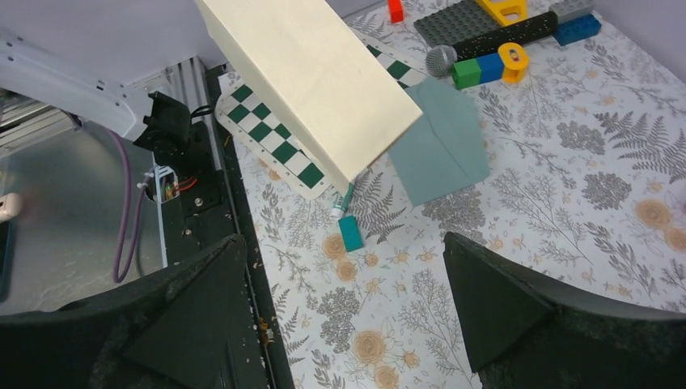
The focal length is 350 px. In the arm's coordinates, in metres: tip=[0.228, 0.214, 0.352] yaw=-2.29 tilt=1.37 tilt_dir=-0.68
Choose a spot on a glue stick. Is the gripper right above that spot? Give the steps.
Glue stick: pixel (336, 215)
Going straight down, the gripper lands at: (399, 337)
Error right in the image ≈ -0.082 m
Error up in the image ≈ 0.174 m
Image right, in the arm's axes = (cos(yaw), sin(yaw)) = (cos(-2.29), sin(-2.29)) = (-0.659, -0.752)
Image up, in the arm's axes = (-sin(yaw), cos(yaw)) = (0.752, -0.659)
Move = error right × image right + error up × image up = -0.082 × (-0.659, -0.752) + 0.174 × (0.752, -0.659) = (0.185, -0.053) m
Goal = tip + move = (0.228, 0.214) + (0.185, -0.053) = (0.413, 0.161) m
Distance to move = √(0.185² + (-0.053)²) = 0.192 m
Lined up (within 0.02 m)? 0.192 ≥ 0.02, so no
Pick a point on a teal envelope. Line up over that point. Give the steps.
Teal envelope: pixel (437, 153)
Going straight down, the gripper lands at: (399, 337)
Error right in the image ≈ 0.078 m
Error up in the image ≈ 0.272 m
Image right, in the arm's axes = (cos(yaw), sin(yaw)) = (cos(-2.29), sin(-2.29)) = (-0.659, -0.752)
Image up, in the arm's axes = (-sin(yaw), cos(yaw)) = (0.752, -0.659)
Move = error right × image right + error up × image up = 0.078 × (-0.659, -0.752) + 0.272 × (0.752, -0.659) = (0.153, -0.238) m
Goal = tip + move = (0.228, 0.214) + (0.153, -0.238) = (0.381, -0.024) m
Distance to move = √(0.153² + (-0.238)²) = 0.283 m
Already lined up (within 0.02 m)? 0.283 ≥ 0.02, so no
